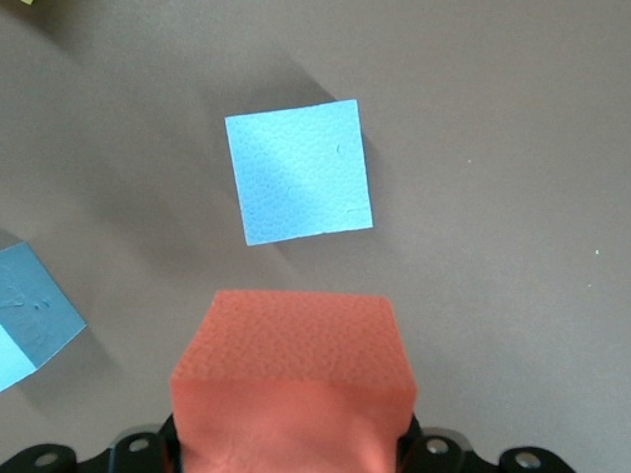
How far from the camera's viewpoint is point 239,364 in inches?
4.74

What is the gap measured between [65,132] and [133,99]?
1.67 inches

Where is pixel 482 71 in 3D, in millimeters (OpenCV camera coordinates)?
(95, -94, 273)

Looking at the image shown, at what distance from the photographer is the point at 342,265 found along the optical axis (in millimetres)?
293

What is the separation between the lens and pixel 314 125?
21.6 centimetres

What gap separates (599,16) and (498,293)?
0.170 m

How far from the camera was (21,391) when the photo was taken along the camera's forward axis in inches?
11.91

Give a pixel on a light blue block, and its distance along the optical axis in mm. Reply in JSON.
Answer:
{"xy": [299, 173], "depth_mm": 220}

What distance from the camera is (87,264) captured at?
0.288 metres

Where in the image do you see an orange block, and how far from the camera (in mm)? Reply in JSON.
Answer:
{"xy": [291, 394], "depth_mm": 115}

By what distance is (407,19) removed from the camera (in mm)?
266

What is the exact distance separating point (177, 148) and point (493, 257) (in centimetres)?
19.9

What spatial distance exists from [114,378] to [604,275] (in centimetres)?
31.3

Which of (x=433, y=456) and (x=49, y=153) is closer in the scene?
(x=433, y=456)

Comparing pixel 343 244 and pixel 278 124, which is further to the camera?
pixel 343 244

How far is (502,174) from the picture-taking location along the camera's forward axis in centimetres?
28.5

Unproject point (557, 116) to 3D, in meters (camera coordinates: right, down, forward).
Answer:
(0.142, -0.070, 0.279)

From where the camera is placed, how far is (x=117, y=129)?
0.273 metres
